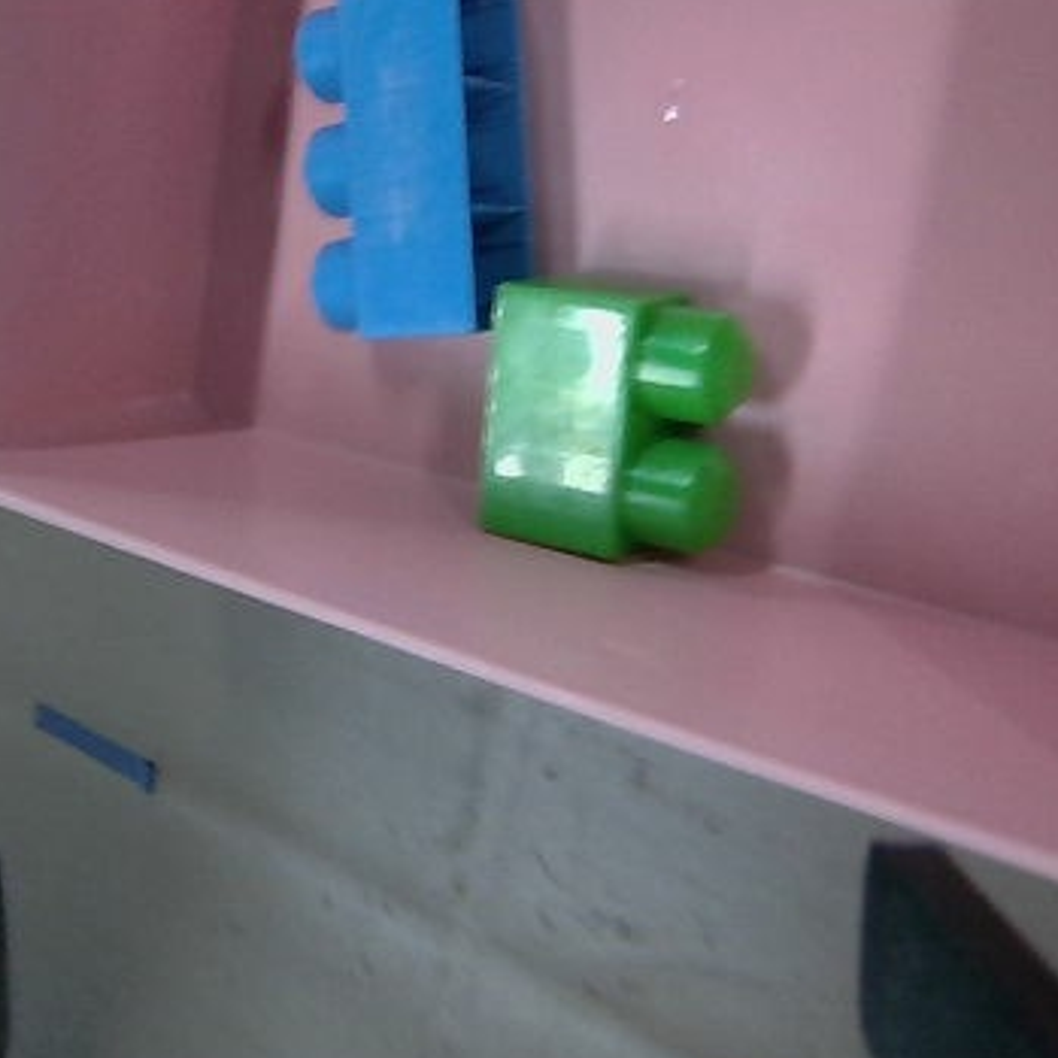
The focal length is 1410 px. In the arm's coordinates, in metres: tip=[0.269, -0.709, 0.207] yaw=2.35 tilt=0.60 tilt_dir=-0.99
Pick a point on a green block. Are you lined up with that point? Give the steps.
Green block: at (607, 377)
Where the gripper would land if lowered vertically: (824, 634)
Error right in the picture ≈ -0.050 m
Error up in the picture ≈ 0.055 m
Picture right, in the arm's axes = (cos(yaw), sin(yaw)) = (cos(2.35), sin(2.35)) = (-0.703, 0.711)
Picture up, in the arm's axes = (-sin(yaw), cos(yaw)) = (-0.711, -0.703)
Move = error right × picture right + error up × picture up = -0.050 × (-0.703, 0.711) + 0.055 × (-0.711, -0.703) = (-0.004, -0.074) m
Goal = tip + move = (0.269, -0.709) + (-0.004, -0.074) = (0.265, -0.783) m
Distance to move = √((-0.004)² + (-0.074)²) = 0.074 m
Lined up (within 0.02 m)? 0.074 ≥ 0.02, so no
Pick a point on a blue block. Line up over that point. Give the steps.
Blue block: at (419, 53)
Where the gripper would land if lowered vertically: (824, 634)
Error right in the picture ≈ -0.096 m
Error up in the picture ≈ 0.138 m
Picture right, in the arm's axes = (cos(yaw), sin(yaw)) = (cos(2.35), sin(2.35)) = (-0.703, 0.711)
Picture up, in the arm's axes = (-sin(yaw), cos(yaw)) = (-0.711, -0.703)
Move = error right × picture right + error up × picture up = -0.096 × (-0.703, 0.711) + 0.138 × (-0.711, -0.703) = (-0.031, -0.165) m
Goal = tip + move = (0.269, -0.709) + (-0.031, -0.165) = (0.238, -0.874) m
Distance to move = √((-0.031)² + (-0.165)²) = 0.168 m
Already lined up (within 0.02 m)? 0.168 ≥ 0.02, so no
